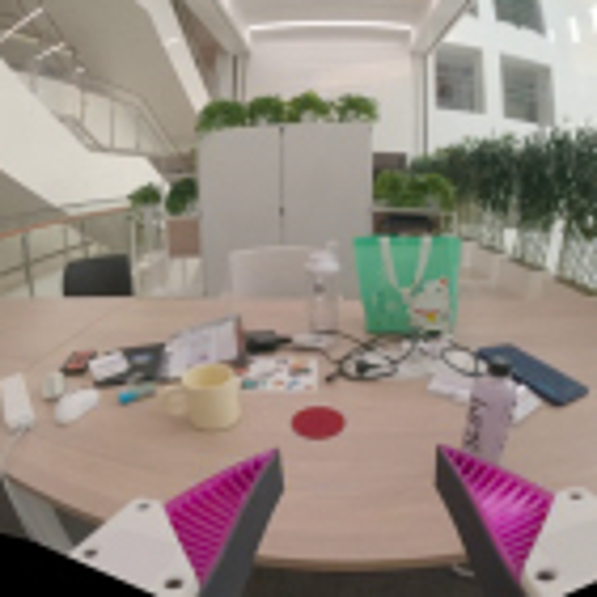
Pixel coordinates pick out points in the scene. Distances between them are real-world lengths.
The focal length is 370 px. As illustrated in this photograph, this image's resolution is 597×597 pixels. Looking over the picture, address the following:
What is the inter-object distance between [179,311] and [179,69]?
5.556 metres

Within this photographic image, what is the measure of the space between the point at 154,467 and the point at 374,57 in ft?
26.874

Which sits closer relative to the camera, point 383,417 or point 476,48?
point 383,417

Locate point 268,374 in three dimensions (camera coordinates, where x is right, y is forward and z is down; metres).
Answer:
(-0.066, 0.777, 0.160)

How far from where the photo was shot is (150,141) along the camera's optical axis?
5602mm

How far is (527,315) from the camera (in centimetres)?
106.4

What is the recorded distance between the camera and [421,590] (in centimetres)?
103.3

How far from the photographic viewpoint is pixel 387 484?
1.444 feet

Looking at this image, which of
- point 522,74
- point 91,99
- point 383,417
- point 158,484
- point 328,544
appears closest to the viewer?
point 328,544

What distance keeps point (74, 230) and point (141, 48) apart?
2767 millimetres

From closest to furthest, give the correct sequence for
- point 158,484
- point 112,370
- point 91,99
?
point 158,484 → point 112,370 → point 91,99

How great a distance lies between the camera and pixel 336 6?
5.449m

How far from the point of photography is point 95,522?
37.5cm

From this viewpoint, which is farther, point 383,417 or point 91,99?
point 91,99

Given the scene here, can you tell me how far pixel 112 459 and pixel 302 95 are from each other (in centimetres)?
322.3

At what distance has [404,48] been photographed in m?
6.308

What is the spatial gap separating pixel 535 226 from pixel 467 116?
3795 millimetres

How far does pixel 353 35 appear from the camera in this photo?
6378 millimetres

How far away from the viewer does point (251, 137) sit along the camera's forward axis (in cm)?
301.7

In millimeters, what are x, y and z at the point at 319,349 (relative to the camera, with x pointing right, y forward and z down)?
(49, 889, 122)

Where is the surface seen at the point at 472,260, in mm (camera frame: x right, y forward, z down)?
(2008, 3977, -464)

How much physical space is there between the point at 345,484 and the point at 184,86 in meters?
6.439

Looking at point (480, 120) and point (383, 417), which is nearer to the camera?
point (383, 417)
